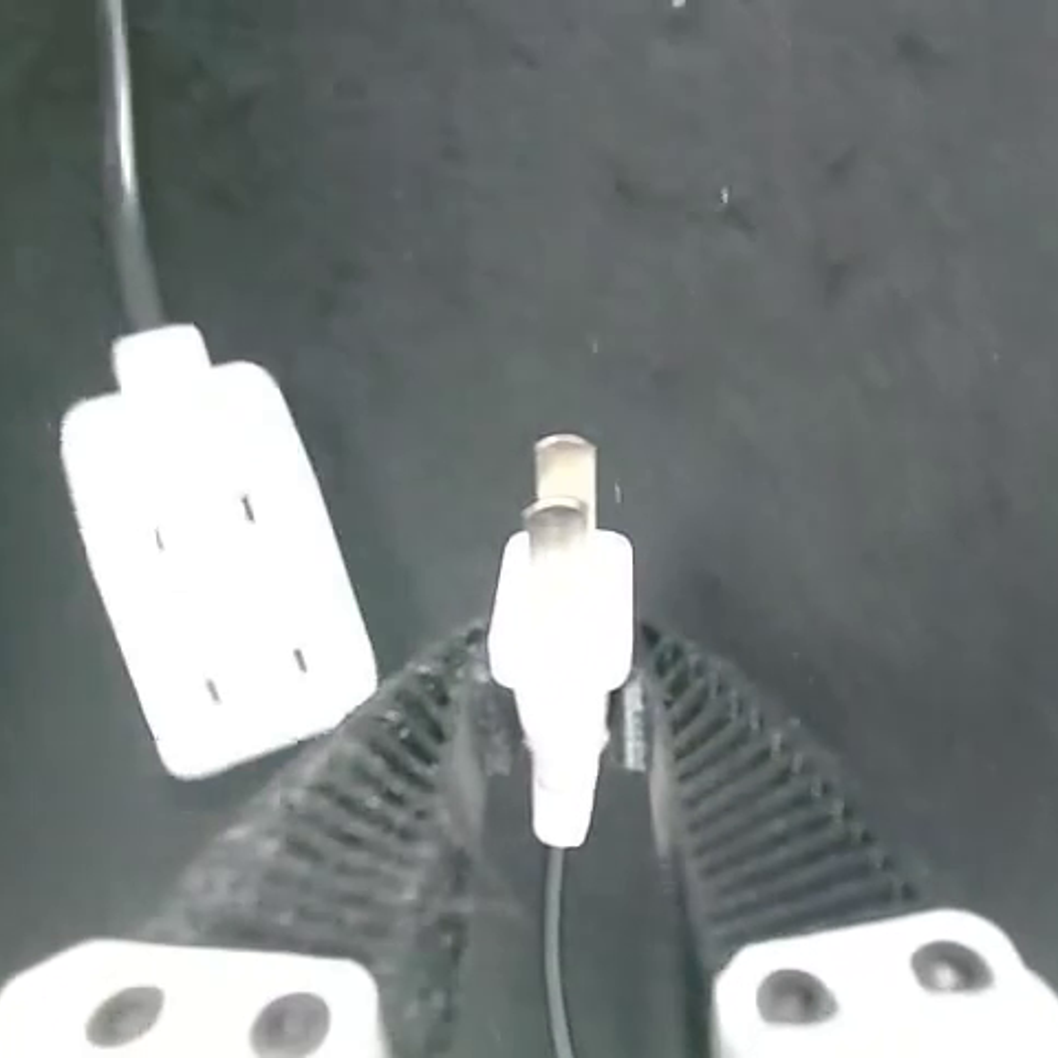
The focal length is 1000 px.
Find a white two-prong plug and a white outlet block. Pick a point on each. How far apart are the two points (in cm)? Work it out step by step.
White two-prong plug: at (558, 624), depth ≈ 11.3 cm
White outlet block: at (214, 578), depth ≈ 14.9 cm
Offset across the image ≈ 5.4 cm
Depth offset = 14.9 - 11.3 = 3.6 cm
Straight-line distance = √(offset across the image² + depth offset²) = √(5.4² + 3.6²) = 6.5 cm
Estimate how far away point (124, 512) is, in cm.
14.5
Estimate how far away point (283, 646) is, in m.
0.152
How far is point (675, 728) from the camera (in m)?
0.110
